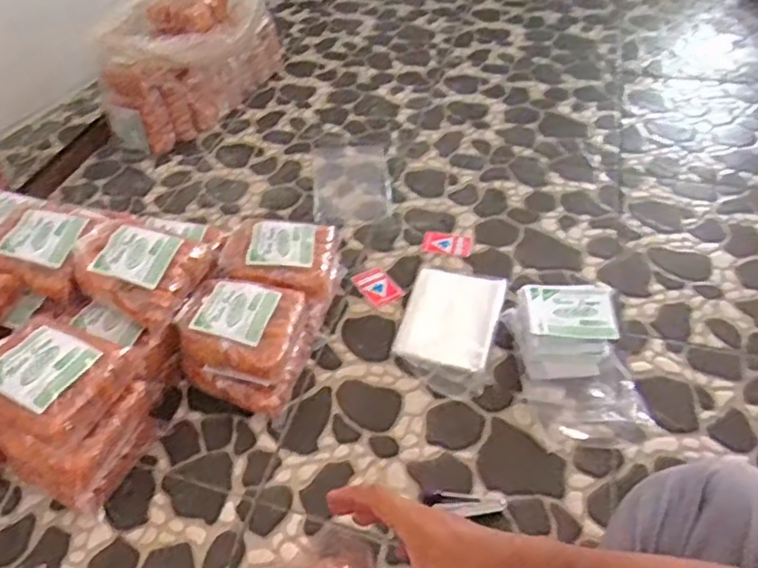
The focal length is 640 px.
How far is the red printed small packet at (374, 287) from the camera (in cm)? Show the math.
Edges: (364, 271), (392, 302)
Actual size ≈ 6.8 cm
Size in pixels = √((392 − 364)² + (302 − 271)²) = 42 px
Depth = focal length × actual size / size in pixels = 640 × 6.8 / 42 = 103.6 cm
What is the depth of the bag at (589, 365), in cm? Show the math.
Edges: (550, 285), (603, 447)
Actual size ≈ 23.0 cm
Size in pixels = √((603 − 550)² + (447 − 285)²) = 170 px
Depth = focal length × actual size / size in pixels = 640 × 23.0 / 170 = 86.6 cm
